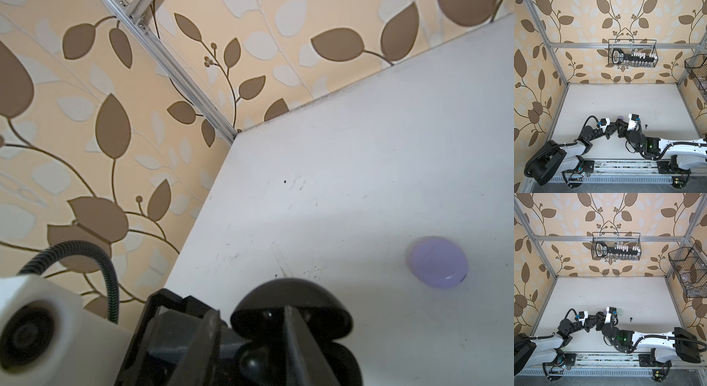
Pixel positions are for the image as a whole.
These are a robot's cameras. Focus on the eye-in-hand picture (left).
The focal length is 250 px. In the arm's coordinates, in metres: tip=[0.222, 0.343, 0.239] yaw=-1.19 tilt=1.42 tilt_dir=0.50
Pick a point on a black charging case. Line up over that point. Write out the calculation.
Black charging case: pixel (290, 304)
Spot straight below the gripper: (254, 326)
Gap right in the picture ≈ 0.016 m
Gap up in the picture ≈ 0.002 m
Picture right, in the arm's axes = (cos(yaw), sin(yaw)) = (cos(-1.19), sin(-1.19)) = (0.372, -0.928)
Picture up, in the arm's axes = (-sin(yaw), cos(yaw)) = (0.928, 0.372)
Move = gap right × picture right + gap up × picture up = 0.016 × (0.372, -0.928) + 0.002 × (0.928, 0.372) = (0.008, -0.014) m
Target = tip + move = (0.222, 0.343) + (0.008, -0.014) = (0.230, 0.329) m
Length of the move = √(0.008² + (-0.014)²) = 0.016 m
Lined up before the move (within 0.02 m)? 0.016 < 0.02, so yes
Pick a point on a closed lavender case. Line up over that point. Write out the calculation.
Closed lavender case: pixel (437, 261)
Spot straight below the gripper: (254, 326)
Gap right in the picture ≈ 0.079 m
Gap up in the picture ≈ 0.117 m
Picture right, in the arm's axes = (cos(yaw), sin(yaw)) = (cos(-1.19), sin(-1.19)) = (0.372, -0.928)
Picture up, in the arm's axes = (-sin(yaw), cos(yaw)) = (0.928, 0.372)
Move = gap right × picture right + gap up × picture up = 0.079 × (0.372, -0.928) + 0.117 × (0.928, 0.372) = (0.138, -0.030) m
Target = tip + move = (0.222, 0.343) + (0.138, -0.030) = (0.360, 0.313) m
Length of the move = √(0.138² + (-0.030)²) = 0.141 m
Lined up before the move (within 0.02 m)? 0.141 ≥ 0.02, so no
